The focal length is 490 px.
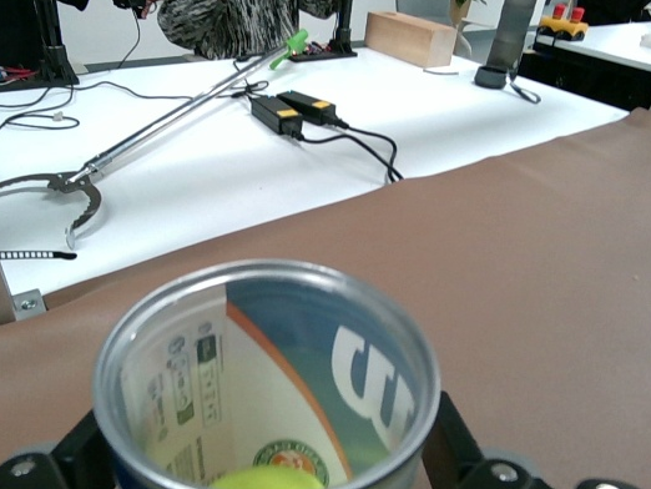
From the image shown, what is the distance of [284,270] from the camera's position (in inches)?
6.30

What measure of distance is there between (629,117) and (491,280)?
70.1 cm

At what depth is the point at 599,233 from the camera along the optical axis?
577 mm

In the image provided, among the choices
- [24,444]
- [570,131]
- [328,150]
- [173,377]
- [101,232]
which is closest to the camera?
[173,377]

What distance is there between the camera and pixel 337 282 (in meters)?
0.16

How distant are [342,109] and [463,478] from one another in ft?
2.69

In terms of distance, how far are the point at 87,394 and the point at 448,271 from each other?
1.101ft

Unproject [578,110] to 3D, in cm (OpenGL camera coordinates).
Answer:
(52.1, 27.7, -100.4)

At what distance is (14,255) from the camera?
37.9 cm

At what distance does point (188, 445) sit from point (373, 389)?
65 millimetres

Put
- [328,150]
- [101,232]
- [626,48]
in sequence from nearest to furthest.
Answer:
1. [101,232]
2. [328,150]
3. [626,48]

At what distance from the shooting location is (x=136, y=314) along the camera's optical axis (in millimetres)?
140

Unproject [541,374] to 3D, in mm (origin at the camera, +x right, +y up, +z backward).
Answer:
(170, -103, -386)

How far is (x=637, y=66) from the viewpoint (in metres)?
1.45

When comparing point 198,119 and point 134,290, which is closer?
point 134,290

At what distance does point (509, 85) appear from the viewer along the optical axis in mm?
1113

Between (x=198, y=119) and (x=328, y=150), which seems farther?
(x=198, y=119)

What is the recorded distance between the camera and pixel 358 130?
30.93 inches

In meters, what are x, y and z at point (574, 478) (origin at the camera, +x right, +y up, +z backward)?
(0.160, -0.151, -0.316)

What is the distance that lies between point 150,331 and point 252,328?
34 millimetres

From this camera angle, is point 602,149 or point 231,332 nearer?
point 231,332

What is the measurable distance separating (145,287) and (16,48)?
1167 millimetres

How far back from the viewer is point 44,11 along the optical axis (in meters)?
0.82
